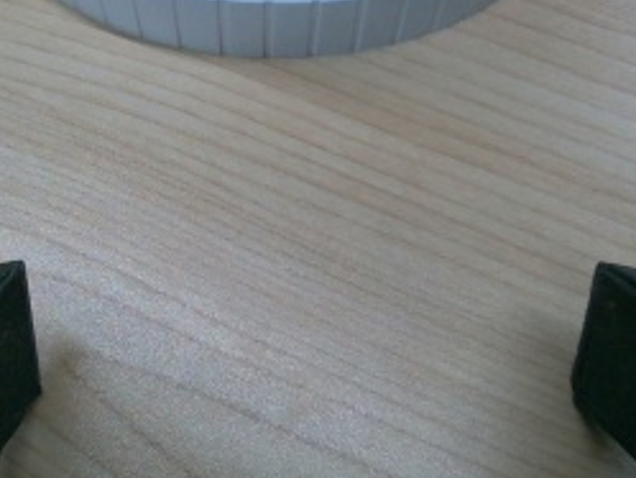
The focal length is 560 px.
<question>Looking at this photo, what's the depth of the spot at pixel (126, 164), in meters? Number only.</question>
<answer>0.112</answer>
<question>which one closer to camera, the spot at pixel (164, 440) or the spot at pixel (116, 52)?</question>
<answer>spot at pixel (164, 440)</answer>
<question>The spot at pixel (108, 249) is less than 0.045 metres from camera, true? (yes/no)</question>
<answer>No</answer>
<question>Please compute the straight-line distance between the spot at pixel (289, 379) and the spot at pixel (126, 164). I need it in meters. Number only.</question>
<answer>0.056</answer>
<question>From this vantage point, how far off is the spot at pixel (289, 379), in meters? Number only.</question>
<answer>0.095</answer>
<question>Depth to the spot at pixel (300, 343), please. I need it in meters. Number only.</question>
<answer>0.098</answer>
